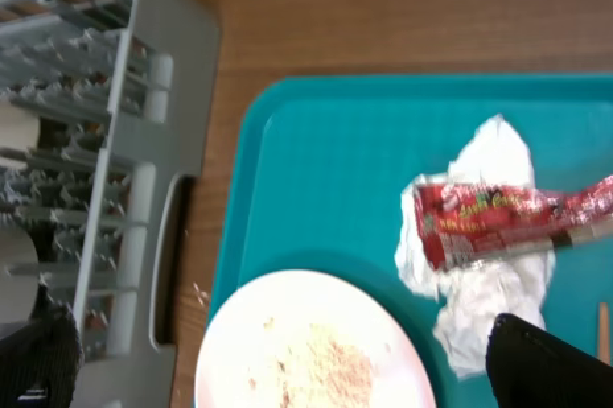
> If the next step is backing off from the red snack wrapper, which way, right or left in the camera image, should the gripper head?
Left.
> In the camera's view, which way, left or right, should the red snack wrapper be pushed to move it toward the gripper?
Left.
